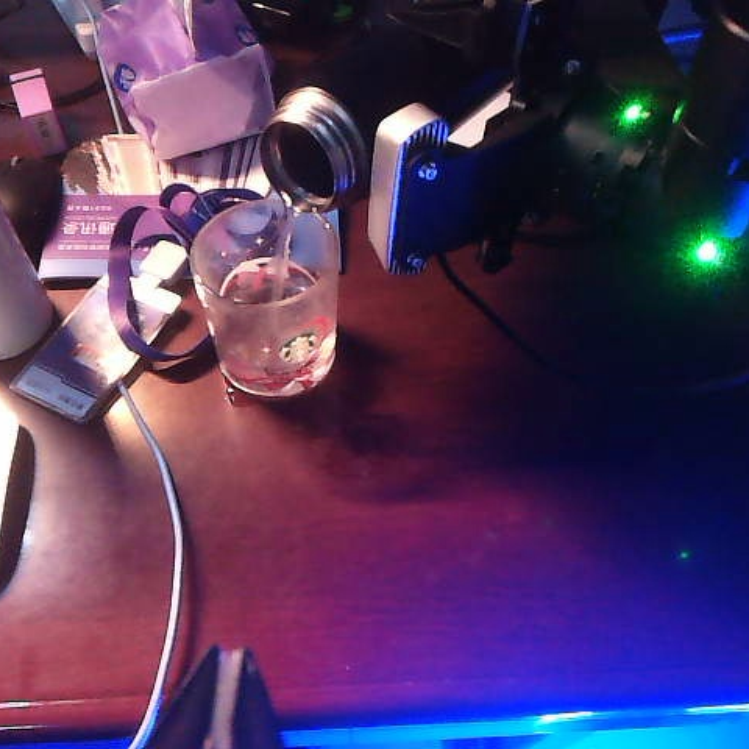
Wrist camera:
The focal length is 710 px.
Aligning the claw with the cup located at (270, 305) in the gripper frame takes 6 mm to the left and 59 mm down.
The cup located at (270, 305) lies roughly 265 mm from the fingertips.
